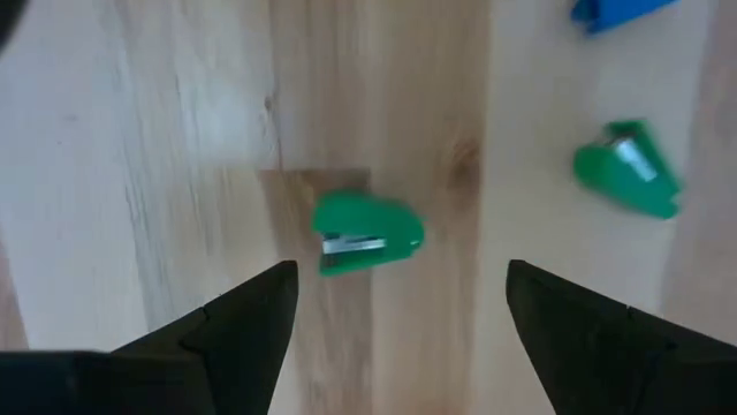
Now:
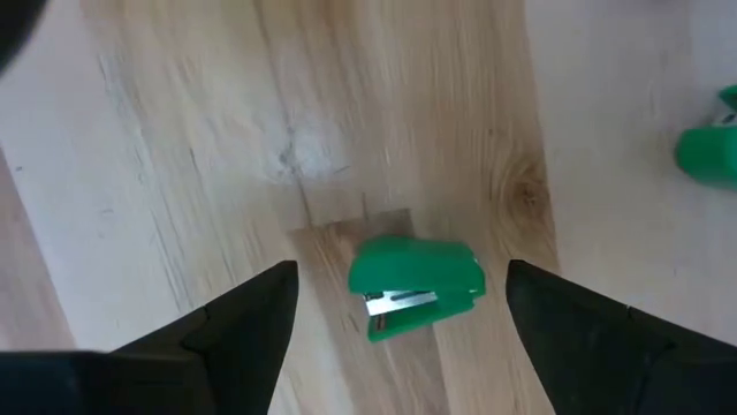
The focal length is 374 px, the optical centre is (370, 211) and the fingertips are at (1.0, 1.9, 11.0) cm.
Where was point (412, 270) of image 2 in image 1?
[368, 219]
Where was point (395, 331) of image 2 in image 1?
[341, 270]
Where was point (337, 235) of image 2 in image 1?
[303, 182]
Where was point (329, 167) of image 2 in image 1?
[307, 120]
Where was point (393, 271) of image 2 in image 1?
[352, 217]
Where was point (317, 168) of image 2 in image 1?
[295, 119]
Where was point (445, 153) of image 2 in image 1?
[407, 127]
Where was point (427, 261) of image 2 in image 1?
[381, 213]
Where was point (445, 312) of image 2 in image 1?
[386, 258]
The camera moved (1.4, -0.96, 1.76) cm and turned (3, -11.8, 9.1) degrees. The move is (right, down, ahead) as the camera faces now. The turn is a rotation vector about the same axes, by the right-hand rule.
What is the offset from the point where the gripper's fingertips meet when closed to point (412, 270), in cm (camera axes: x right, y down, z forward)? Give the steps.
In image 1: (368, 219)
Lens distortion: small
Corrected for the turn = (368, 219) rotated by (-3, 11.8, -9.1) degrees = (449, 233)
Parallax in x = 449 - 412 = 37 px
Pixels from centre = 449 - 370 = 79 px
Depth = (focal length * move right - pixels from centre * move ahead) / parallax = (374 * 1.4 - 79 * 1.76) / 37 = (523.6 - 139.04) / 37 = 384.56 / 37 = 10.4 cm
Right of the camera = (x - centre x) * depth / focal length = (412 - 370) * 10.4 / 374 = 1.2 cm
Down from the camera = (y - centre y) * depth / focal length = (270 - 211) * 10.4 / 374 = 1.6 cm
From the fingertips = (right, down, depth) - fingertips = (1.2, 1.6, 10.4) - (1.0, 1.9, 11.0) = (0.2, -0.3, -0.6) cm
Between the fingers? yes
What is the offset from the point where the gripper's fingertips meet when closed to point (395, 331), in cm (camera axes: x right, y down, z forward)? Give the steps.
In image 1: (341, 270)
Lens distortion: small
Corrected for the turn = (341, 270) rotated by (-3, 11.8, -9.1) degrees = (430, 289)
Parallax in y = 289 - 331 = -42 px
Pixels from centre = 289 - 211 = 78 px
Depth = (focal length * move down - pixels from centre * move ahead) / parallax = (374 * (-0.96) - 78 * 1.76) / (-42) = (-359.04 - 137.28) / (-42) = -496.32 / (-42) = 11.8 cm
Right of the camera = (x - centre x) * depth / focal length = (395 - 370) * 11.8 / 374 = 0.8 cm
Down from the camera = (y - centre y) * depth / focal length = (331 - 211) * 11.8 / 374 = 3.8 cm
From the fingertips = (right, down, depth) - fingertips = (0.8, 3.8, 11.8) - (1.0, 1.9, 11.0) = (-0.2, 1.9, 0.8) cm
Between the fingers? no
